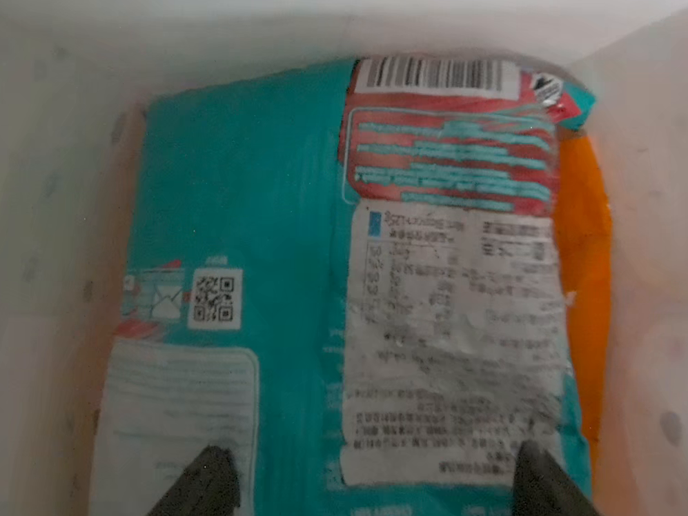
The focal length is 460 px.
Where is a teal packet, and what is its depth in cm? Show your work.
Location: (341, 336)
Edges: (112, 350), (567, 350)
Size in the image = 567 - 112 = 455 px
Actual size ≈ 10.0 cm
Depth = focal length × actual size / size in the image = 460 × 10.0 / 455 = 10.1 cm
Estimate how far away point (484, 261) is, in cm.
9.7
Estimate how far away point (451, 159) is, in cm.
9.9
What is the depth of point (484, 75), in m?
0.101
